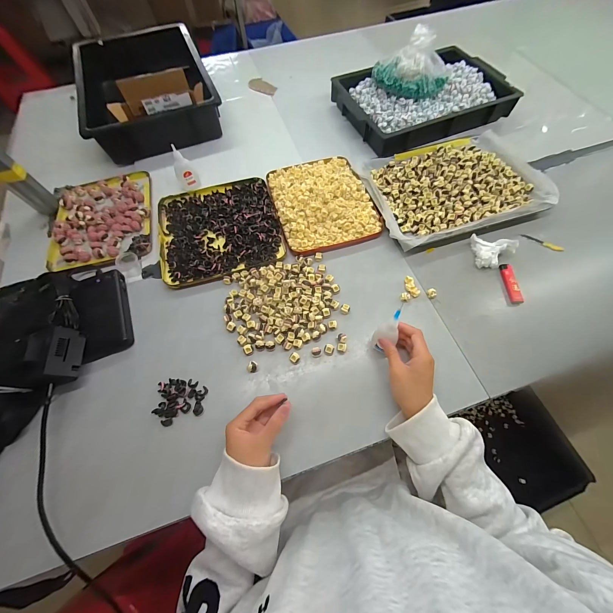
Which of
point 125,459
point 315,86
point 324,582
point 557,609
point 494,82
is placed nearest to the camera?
point 557,609

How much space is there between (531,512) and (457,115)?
0.76 m

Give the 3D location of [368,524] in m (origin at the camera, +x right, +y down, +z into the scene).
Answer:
(0.073, 0.255, 0.303)

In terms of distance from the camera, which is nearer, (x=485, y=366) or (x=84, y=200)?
(x=485, y=366)

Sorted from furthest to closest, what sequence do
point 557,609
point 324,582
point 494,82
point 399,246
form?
1. point 494,82
2. point 399,246
3. point 324,582
4. point 557,609

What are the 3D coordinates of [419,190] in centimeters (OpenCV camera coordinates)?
(23.7, -24.5, 54.8)

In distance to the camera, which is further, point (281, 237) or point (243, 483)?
point (281, 237)

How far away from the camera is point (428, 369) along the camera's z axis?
357mm

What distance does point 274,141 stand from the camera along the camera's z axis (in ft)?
2.27

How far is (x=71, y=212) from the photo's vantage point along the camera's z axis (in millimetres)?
568

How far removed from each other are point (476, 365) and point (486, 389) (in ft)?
0.12

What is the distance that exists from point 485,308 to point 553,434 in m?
0.71

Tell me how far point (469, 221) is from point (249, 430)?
1.815 feet

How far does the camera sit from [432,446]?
0.33m

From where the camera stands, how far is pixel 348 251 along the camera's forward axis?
511 millimetres

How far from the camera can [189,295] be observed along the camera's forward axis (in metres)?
0.48

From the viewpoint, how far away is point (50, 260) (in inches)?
20.50

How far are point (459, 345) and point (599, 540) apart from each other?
43.28 inches

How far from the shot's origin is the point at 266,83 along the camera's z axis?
0.80 m

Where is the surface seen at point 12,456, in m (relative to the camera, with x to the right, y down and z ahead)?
(-0.435, 0.221, 0.384)

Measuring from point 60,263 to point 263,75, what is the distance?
790 mm

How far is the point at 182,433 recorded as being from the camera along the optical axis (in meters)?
0.40

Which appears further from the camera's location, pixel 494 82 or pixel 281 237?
pixel 494 82
